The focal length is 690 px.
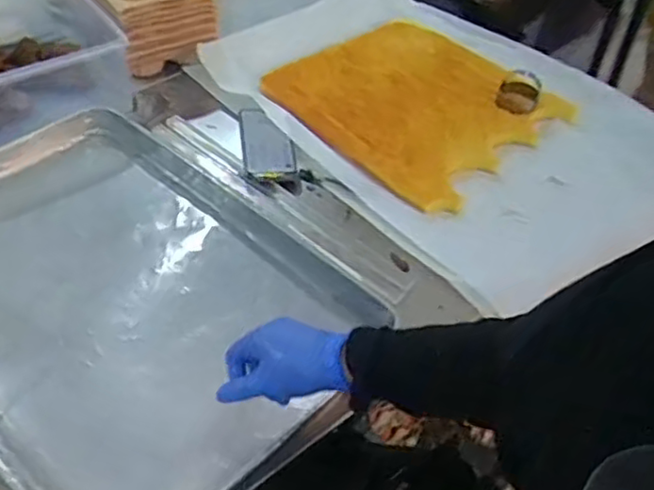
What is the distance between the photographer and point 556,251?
0.91 metres

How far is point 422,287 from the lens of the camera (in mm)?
821

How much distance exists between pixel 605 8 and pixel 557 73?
101.7cm

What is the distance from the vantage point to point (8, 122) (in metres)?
1.01

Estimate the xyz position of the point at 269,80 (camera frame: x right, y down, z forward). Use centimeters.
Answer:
(-8.9, -25.3, 105.5)

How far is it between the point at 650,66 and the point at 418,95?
1.52m

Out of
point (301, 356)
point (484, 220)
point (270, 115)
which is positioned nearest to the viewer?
point (301, 356)

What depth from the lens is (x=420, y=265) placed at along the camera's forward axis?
857 mm

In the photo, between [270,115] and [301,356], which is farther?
[270,115]

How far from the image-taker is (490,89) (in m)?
1.09

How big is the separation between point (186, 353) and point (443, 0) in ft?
4.73

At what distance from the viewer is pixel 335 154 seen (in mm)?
975

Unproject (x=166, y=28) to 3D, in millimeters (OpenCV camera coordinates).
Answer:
(-252, -339, 1076)

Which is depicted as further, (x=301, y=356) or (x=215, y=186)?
(x=215, y=186)

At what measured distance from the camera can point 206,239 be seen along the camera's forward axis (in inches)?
34.06

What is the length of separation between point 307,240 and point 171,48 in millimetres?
446

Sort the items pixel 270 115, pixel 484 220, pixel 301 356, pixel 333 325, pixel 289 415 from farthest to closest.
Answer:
1. pixel 270 115
2. pixel 484 220
3. pixel 333 325
4. pixel 289 415
5. pixel 301 356

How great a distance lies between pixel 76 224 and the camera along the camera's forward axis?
897 mm

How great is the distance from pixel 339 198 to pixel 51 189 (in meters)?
0.39

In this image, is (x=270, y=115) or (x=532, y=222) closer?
(x=532, y=222)

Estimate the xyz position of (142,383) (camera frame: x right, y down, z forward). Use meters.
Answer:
(-0.194, 0.146, 0.721)

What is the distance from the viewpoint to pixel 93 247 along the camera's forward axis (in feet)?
2.87

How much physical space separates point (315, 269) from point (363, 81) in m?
0.39
